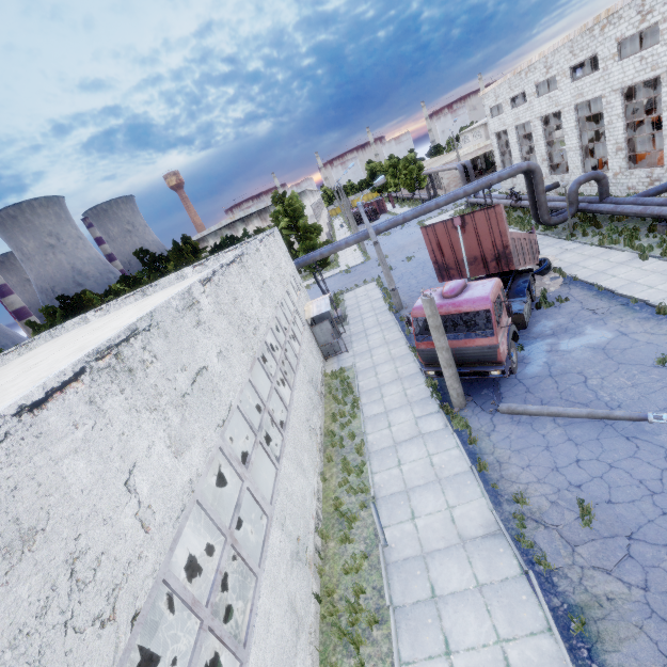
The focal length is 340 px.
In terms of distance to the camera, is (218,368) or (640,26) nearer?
(218,368)

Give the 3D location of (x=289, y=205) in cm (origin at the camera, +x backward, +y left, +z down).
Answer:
(-2642, 338, -993)

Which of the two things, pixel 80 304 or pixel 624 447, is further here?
pixel 80 304

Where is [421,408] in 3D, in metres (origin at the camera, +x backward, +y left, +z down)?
(-13.38, -3.43, 2.91)

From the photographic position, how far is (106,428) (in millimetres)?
4558

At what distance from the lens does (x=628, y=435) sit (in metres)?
9.12

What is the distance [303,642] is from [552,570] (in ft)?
17.9

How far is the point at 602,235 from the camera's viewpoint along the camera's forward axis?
807 inches

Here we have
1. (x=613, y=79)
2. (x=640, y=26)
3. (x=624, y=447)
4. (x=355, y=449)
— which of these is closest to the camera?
(x=624, y=447)

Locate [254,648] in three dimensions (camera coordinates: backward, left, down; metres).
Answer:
(-5.68, 1.32, 5.26)

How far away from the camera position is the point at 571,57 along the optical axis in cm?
2474

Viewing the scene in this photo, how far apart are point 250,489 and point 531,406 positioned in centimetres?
886

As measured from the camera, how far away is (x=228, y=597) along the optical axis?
9.47 m

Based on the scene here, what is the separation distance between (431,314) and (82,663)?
10025 mm

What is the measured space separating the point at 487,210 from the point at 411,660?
1310 cm

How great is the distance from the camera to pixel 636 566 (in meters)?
6.74

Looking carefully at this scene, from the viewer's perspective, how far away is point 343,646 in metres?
7.49

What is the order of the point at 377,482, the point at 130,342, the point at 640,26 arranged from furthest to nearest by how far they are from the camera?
1. the point at 640,26
2. the point at 377,482
3. the point at 130,342

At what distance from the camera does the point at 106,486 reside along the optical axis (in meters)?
4.25

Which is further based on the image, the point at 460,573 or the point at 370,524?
the point at 370,524

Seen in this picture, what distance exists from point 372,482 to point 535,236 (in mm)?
14392

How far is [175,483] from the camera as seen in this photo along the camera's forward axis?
537cm

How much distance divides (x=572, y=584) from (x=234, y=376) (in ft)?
27.9
